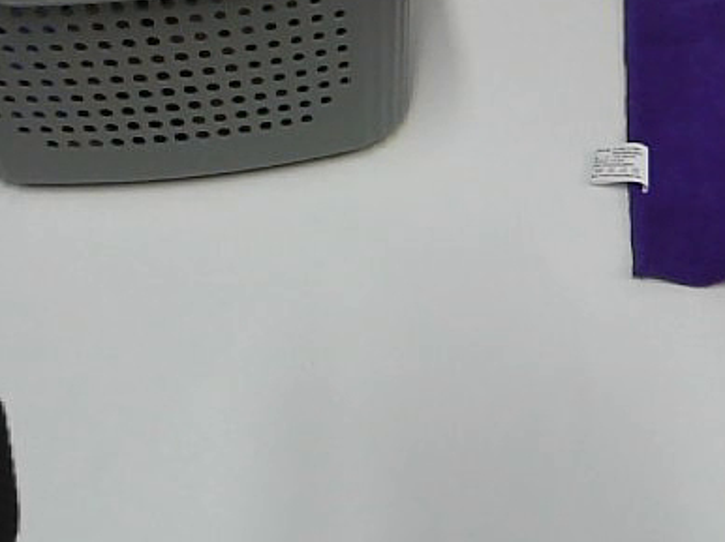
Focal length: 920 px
[request] Which of the spot at (x=665, y=143) or the spot at (x=598, y=499) is the shorter distance from the camera?
[reply] the spot at (x=598, y=499)
[request] Estimate the distance between the camera and the spot at (x=154, y=21). (in cm)
[reply] 39.7 cm
[request] Estimate how far from the lens the spot at (x=245, y=42) is. (in cm)
[reply] 41.3 cm
[request] what is distance of the spot at (x=363, y=488) to the camera
(in cm)
[reply] 38.4 cm
[request] Give me the depth of the spot at (x=673, y=426). (in cm)
[reply] 39.3 cm
